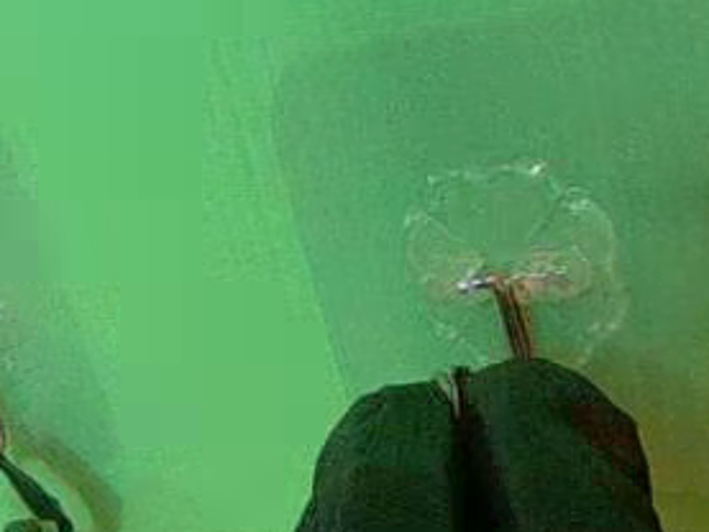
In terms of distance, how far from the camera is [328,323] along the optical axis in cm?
12.7

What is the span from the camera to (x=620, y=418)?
93 millimetres

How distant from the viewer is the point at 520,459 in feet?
0.27

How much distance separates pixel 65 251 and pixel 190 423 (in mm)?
30

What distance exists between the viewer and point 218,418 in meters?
0.15

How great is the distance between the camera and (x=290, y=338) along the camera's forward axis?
131mm

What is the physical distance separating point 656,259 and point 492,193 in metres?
0.02

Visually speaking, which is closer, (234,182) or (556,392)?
(556,392)

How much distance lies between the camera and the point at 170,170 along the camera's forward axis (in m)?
0.13

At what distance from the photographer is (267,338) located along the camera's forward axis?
0.13m

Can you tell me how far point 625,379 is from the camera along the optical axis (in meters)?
0.11

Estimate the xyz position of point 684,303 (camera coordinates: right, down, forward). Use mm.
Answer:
(32, 4, 100)

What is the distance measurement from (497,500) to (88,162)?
8.2 centimetres

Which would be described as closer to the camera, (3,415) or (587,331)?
(587,331)

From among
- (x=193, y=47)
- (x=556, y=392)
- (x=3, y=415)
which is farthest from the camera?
(x=3, y=415)

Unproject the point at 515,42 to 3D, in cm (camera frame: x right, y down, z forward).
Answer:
(1.5, -2.1, 9.9)

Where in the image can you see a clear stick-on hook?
(510, 262)

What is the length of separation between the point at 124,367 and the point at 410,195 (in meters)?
0.06
